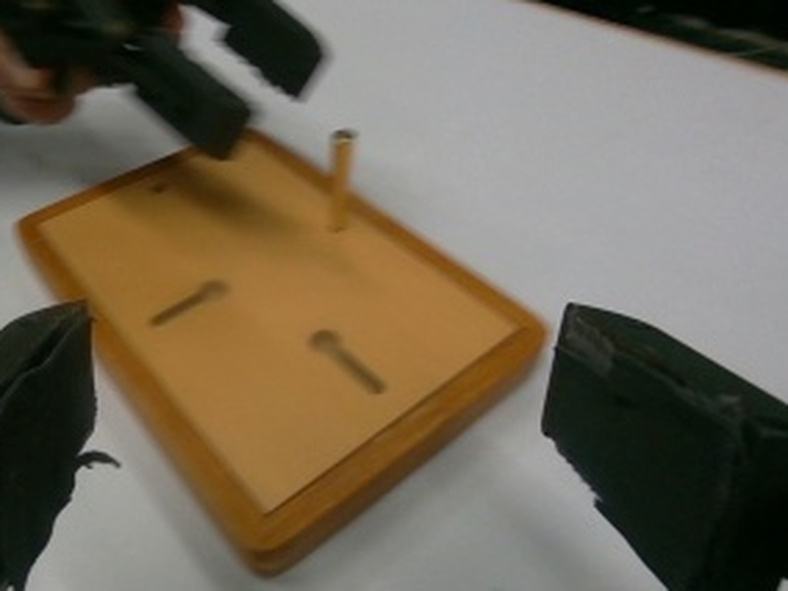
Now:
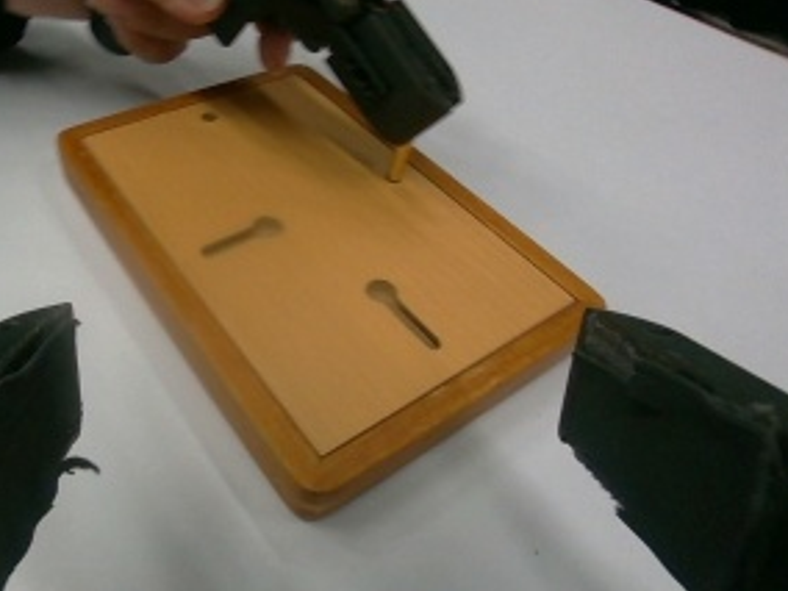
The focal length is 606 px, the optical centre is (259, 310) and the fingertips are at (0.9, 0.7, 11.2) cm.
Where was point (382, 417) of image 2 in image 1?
[326, 468]
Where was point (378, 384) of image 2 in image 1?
[322, 435]
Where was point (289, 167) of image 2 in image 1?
[234, 230]
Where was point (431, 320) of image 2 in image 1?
[375, 365]
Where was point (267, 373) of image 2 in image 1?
[213, 435]
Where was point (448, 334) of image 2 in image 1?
[392, 377]
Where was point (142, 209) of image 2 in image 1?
[94, 286]
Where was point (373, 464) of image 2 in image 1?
[318, 517]
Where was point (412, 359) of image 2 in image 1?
[355, 406]
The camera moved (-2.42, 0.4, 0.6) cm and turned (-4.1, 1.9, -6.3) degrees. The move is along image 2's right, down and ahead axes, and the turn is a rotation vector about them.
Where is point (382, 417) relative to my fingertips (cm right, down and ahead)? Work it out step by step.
Match in image 1: (326, 468)
Lens distortion: small
Without the rotation = (326, 468) rotated by (4.1, -1.9, 6.3) degrees = (290, 427)
Disparity in x = 290 - 382 = -92 px
Pixels from centre = 290 - 259 = 31 px
Depth = (focal length · move right - pixels from centre · move ahead) / disparity = (606 · (-2.42) - 31 · 0.6) / (-92) = (-1466.52 - 18.6) / (-92) = -1485.12 / (-92) = 16.1 cm
Right of the camera = (x - centre x) · depth / focal length = (382 - 259) · 16.1 / 606 = 3.3 cm
Down from the camera = (y - centre y) · depth / focal length = (417 - 310) · 16.1 / 606 = 2.8 cm
Offset = (right, down, depth) - fingertips = (3.3, 2.8, 16.1) - (0.9, 0.7, 11.2) = (2.4, 2.1, 4.9) cm
Between the fingers? no
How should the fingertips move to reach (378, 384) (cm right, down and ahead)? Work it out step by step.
Match in image 1: (322, 435)
Lens distortion: small
Without the rotation = (322, 435) rotated by (4.1, -1.9, 6.3) degrees = (290, 395)
Disparity in x = 290 - 378 = -88 px
Pixels from centre = 290 - 259 = 31 px
Depth = (focal length · move right - pixels from centre · move ahead) / disparity = (606 · (-2.42) - 31 · 0.6) / (-88) = (-1466.52 - 18.6) / (-88) = -1485.12 / (-88) = 16.9 cm
Right of the camera = (x - centre x) · depth / focal length = (378 - 259) · 16.9 / 606 = 3.3 cm
Down from the camera = (y - centre y) · depth / focal length = (384 - 310) · 16.9 / 606 = 2.1 cm
Offset = (right, down, depth) - fingertips = (3.3, 2.1, 16.9) - (0.9, 0.7, 11.2) = (2.4, 1.4, 5.7) cm
Between the fingers? no
